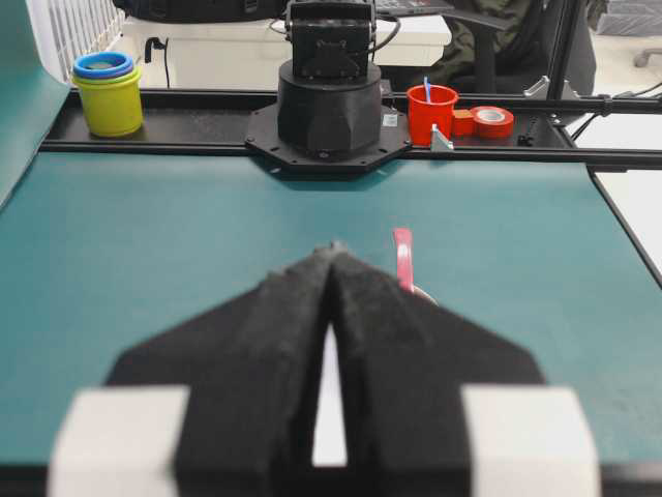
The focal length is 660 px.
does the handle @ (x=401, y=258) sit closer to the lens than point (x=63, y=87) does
Yes.
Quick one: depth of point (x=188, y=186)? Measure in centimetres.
72.0cm.
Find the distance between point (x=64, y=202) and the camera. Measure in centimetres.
68.9cm.
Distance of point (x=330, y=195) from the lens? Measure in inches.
27.9in.
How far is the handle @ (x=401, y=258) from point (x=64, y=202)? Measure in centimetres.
37.4cm.
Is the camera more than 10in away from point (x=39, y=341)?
Yes.
